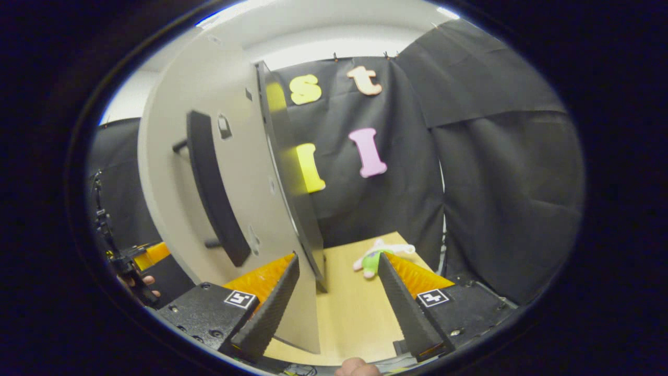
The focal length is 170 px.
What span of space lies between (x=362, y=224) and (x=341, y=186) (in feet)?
0.88

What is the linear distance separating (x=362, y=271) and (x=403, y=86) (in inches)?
48.04

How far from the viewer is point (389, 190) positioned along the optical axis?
90.0 cm

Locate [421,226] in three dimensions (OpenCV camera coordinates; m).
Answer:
(0.513, 0.236, 0.896)

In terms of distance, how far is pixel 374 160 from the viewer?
2.950 feet

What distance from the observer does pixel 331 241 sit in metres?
0.94

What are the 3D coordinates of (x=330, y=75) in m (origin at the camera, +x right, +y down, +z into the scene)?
(-0.036, -0.912, 0.899)

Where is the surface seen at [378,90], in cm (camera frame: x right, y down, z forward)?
(27.2, -74.1, 87.2)

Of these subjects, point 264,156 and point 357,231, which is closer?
point 264,156

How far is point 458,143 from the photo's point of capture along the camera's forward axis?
660 mm

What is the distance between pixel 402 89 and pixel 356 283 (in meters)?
1.23

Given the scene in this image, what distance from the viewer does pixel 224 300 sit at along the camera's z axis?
5.6 cm

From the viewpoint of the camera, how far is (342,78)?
2.935 ft

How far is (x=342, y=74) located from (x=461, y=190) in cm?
113.0

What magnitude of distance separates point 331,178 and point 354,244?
418 millimetres

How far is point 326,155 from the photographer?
0.93 meters

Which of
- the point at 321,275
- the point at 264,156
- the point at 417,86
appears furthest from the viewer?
the point at 417,86

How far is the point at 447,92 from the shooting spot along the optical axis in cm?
56.9

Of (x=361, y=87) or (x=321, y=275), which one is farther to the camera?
(x=361, y=87)

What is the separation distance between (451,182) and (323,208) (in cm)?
75.6

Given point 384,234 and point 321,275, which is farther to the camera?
point 384,234

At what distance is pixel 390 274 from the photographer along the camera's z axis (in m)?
0.11

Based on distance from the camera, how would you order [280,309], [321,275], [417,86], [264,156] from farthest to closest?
[417,86] → [321,275] → [264,156] → [280,309]
